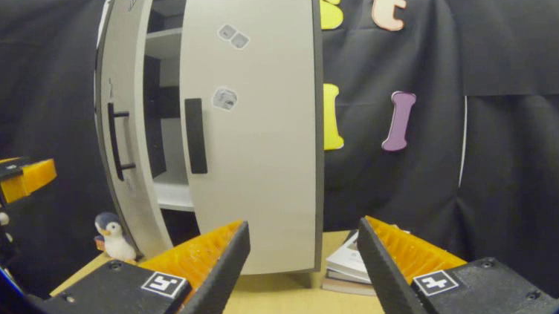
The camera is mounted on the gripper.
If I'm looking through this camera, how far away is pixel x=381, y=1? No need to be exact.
82 centimetres.
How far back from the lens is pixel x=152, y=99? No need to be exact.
65 centimetres.
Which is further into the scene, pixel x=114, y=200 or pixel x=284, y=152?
Pixel x=114, y=200.
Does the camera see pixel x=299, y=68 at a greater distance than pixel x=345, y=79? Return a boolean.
False
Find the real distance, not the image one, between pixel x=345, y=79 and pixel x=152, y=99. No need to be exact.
77 centimetres.
